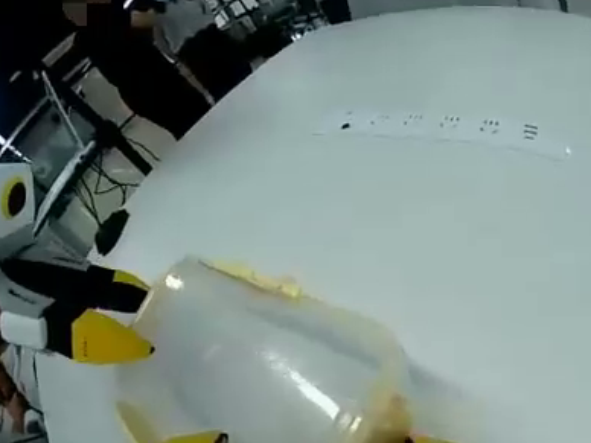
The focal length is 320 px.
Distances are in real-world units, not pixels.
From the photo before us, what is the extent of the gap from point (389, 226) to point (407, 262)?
0.040 m

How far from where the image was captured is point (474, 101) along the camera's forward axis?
0.302m

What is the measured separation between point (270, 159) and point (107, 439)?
1.279ft

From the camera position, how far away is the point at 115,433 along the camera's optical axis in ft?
0.791

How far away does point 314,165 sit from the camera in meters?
0.352

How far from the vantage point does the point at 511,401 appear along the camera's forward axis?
0.121 m

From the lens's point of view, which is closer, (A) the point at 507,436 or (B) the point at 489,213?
(A) the point at 507,436

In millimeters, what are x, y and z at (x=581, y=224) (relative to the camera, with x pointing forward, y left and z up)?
(159, -199, 10)

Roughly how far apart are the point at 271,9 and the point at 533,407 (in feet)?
16.524

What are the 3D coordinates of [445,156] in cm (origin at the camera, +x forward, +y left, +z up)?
(26.6, -13.4, 6.4)

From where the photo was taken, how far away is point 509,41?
1.214 feet

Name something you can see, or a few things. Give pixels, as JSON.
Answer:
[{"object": "yellow latch", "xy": [253, 279]}]

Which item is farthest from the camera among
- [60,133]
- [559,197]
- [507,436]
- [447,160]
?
[60,133]

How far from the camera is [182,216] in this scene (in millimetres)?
440

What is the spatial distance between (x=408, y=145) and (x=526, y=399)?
0.248 meters

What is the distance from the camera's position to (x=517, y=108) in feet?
0.865

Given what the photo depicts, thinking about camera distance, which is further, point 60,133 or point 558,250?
point 60,133

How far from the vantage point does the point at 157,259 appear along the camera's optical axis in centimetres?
40.0
